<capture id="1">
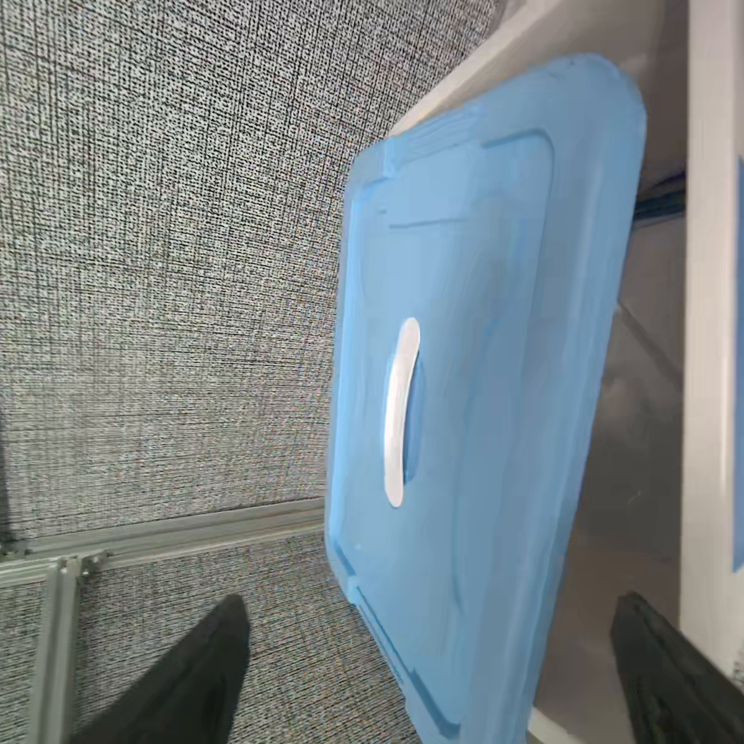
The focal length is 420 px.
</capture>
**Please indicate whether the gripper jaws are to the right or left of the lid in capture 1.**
left

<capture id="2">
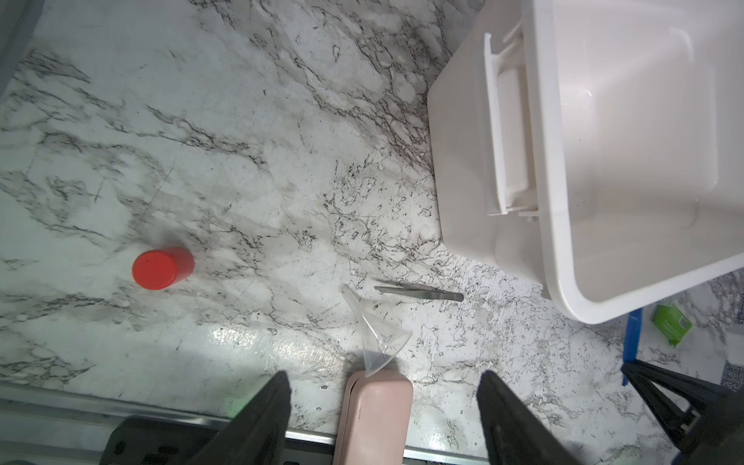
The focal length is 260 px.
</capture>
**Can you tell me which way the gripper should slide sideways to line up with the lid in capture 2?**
left

